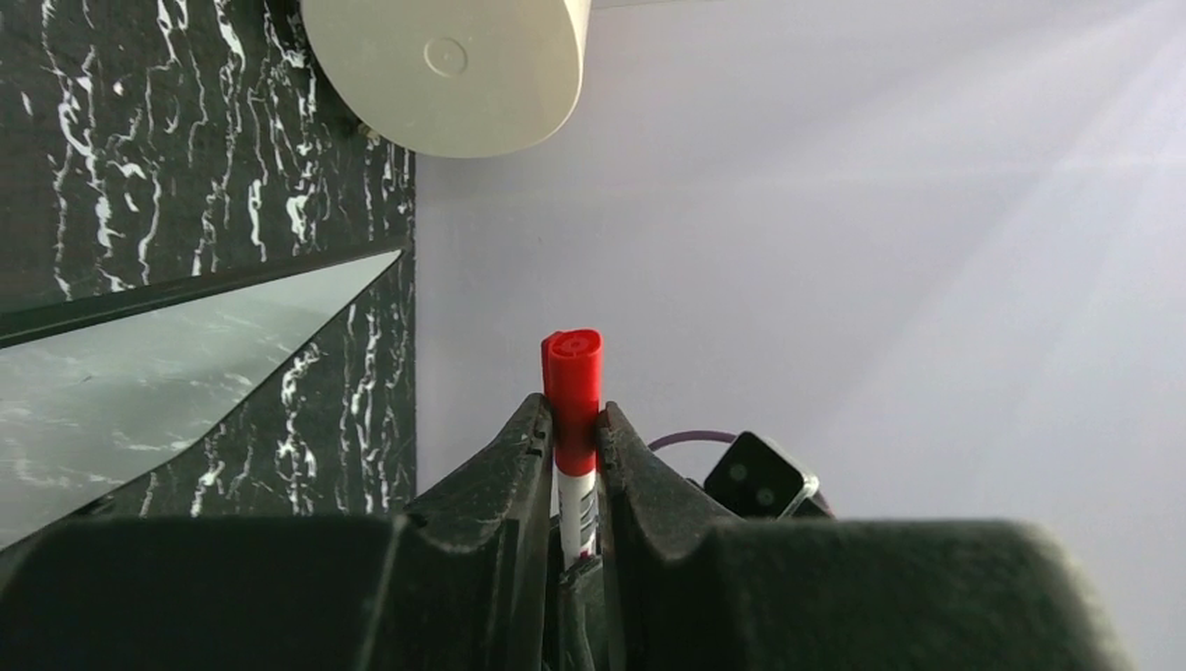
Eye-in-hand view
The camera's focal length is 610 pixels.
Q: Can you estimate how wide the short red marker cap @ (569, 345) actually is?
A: approximately 1.1 cm
